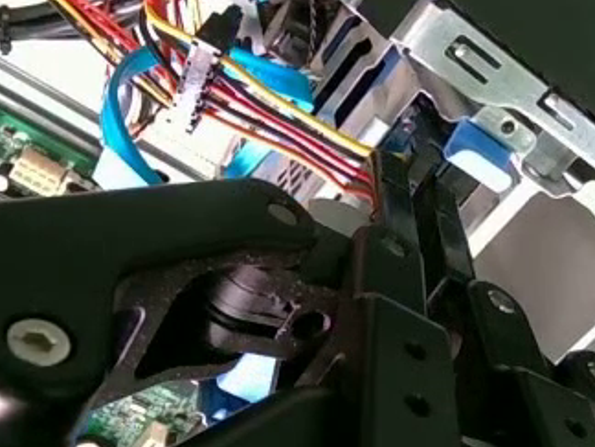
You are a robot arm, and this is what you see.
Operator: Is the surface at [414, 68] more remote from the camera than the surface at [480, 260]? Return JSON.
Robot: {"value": false}
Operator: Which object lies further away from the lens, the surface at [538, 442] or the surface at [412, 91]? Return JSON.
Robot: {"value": "surface at [412, 91]"}
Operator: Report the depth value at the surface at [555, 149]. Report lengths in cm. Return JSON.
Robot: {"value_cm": 17.7}
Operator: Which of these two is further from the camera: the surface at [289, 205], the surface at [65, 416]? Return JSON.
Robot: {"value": "surface at [289, 205]"}
